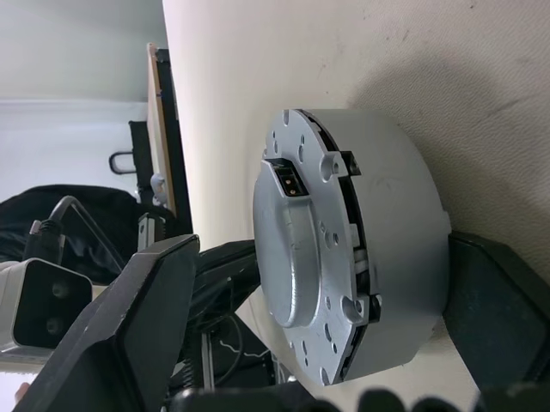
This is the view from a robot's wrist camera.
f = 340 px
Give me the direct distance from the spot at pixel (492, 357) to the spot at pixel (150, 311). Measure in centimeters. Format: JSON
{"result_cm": 7.3}

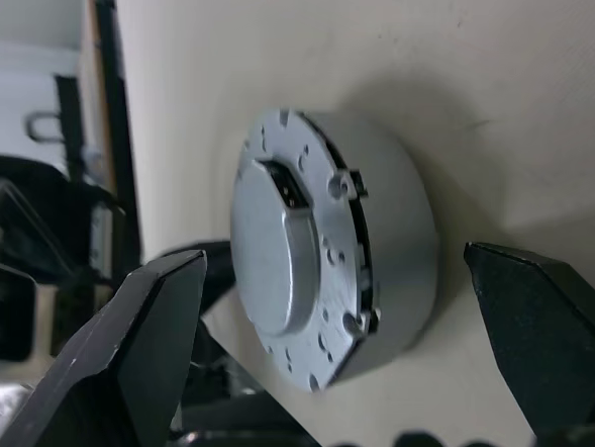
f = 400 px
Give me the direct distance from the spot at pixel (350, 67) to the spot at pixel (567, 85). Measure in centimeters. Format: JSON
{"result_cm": 7.4}

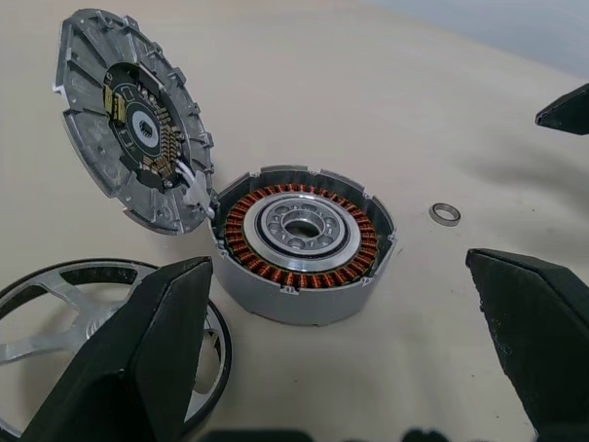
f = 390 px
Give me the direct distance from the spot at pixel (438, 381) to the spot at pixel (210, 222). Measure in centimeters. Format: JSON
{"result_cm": 12.0}

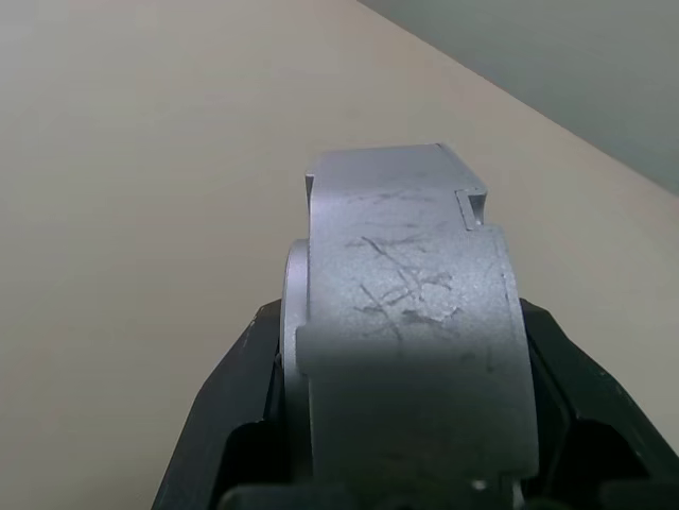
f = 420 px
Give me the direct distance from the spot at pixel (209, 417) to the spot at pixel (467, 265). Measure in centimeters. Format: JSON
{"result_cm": 4.7}

